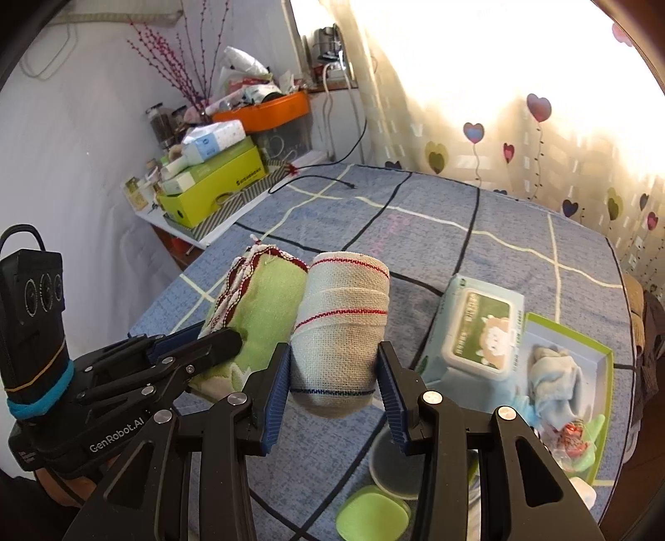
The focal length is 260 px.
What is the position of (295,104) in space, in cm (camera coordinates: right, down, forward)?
(-10.2, -50.2, 58.8)

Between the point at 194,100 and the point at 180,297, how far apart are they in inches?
30.34

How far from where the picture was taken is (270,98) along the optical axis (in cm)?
54.3

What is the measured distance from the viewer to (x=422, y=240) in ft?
1.243

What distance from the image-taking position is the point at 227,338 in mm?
136

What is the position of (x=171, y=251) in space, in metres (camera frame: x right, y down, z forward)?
(-0.743, -0.145, 1.020)

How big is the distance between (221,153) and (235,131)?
0.066m

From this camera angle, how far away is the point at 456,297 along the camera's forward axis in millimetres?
235

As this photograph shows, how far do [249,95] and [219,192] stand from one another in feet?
0.958

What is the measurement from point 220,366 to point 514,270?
380 millimetres

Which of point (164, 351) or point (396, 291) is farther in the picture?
point (396, 291)

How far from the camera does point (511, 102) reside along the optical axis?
1.110ft

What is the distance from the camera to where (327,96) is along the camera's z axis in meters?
0.583

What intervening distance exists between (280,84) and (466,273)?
2.337 ft

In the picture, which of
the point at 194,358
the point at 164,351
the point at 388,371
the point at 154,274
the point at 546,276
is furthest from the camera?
the point at 154,274

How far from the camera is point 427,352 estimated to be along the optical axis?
0.763 ft

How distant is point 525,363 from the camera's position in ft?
0.721

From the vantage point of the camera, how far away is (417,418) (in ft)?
0.228

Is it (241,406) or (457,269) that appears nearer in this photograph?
(241,406)

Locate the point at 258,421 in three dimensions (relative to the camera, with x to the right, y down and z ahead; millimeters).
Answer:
(-23, 44, 70)

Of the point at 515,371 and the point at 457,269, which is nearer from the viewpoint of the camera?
the point at 515,371

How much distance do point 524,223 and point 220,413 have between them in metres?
0.512

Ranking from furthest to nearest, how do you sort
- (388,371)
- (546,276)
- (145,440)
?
(546,276), (388,371), (145,440)
